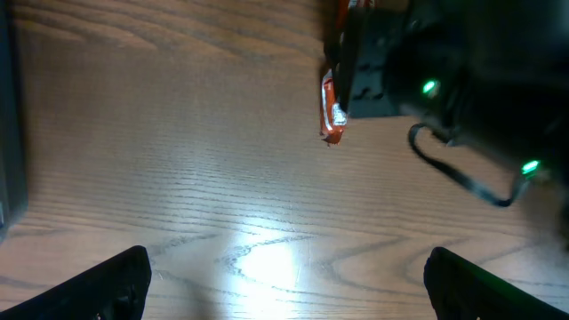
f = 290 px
From the camera's point of view, is the surface at (140, 12) or the surface at (28, 285) farther away?
Answer: the surface at (28, 285)
Determine whether the surface at (212, 80) is located at a distance greater than 170 mm from the camera. Reply YES or NO.
Answer: YES
If I'm looking through this camera, how far away is the surface at (327, 195), in millimetres?
Answer: 317 mm
